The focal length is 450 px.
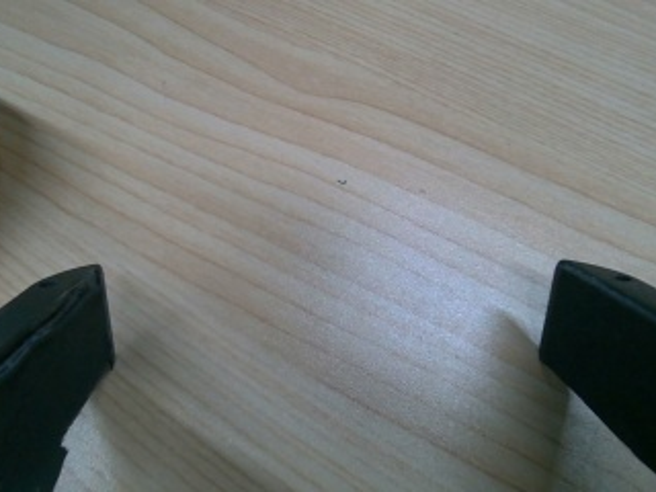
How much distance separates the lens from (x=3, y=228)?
0.103m

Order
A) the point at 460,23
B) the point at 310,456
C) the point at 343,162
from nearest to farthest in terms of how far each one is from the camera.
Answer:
the point at 310,456 < the point at 343,162 < the point at 460,23

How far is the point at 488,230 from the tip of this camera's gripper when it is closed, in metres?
0.043

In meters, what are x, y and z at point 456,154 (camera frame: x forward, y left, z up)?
(0.124, -0.034, 0.025)

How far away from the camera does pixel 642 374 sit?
0.072 meters

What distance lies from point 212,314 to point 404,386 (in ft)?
0.147

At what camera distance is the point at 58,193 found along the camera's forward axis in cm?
10.9

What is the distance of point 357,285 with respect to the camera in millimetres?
105

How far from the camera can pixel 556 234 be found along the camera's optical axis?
116 millimetres

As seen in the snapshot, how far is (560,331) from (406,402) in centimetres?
3.3

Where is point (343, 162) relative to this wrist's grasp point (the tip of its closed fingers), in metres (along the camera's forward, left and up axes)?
(0.007, -0.005, 0.031)

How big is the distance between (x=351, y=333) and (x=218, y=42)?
0.327 ft

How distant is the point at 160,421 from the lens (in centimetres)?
8.8

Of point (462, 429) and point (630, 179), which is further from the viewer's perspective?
point (630, 179)

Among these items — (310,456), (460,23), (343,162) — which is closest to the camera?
(310,456)

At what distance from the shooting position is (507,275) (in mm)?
109

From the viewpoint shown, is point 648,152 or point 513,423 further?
point 648,152

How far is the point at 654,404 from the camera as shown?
0.230 feet

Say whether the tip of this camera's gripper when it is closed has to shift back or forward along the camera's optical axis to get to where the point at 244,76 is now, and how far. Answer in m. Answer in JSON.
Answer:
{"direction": "forward", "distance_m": 0.019}

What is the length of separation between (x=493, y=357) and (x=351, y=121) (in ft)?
0.233

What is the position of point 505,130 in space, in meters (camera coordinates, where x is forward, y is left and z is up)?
(0.129, -0.049, 0.032)

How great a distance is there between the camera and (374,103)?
13.0 centimetres

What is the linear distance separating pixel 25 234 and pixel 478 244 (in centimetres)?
11.2

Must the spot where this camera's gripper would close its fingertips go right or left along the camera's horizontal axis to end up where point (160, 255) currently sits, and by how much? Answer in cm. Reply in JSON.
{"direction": "left", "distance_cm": 3.9}

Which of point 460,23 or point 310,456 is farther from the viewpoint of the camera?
point 460,23

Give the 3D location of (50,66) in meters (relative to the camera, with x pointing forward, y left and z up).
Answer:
(0.128, 0.085, 0.055)

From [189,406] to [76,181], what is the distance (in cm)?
6.6
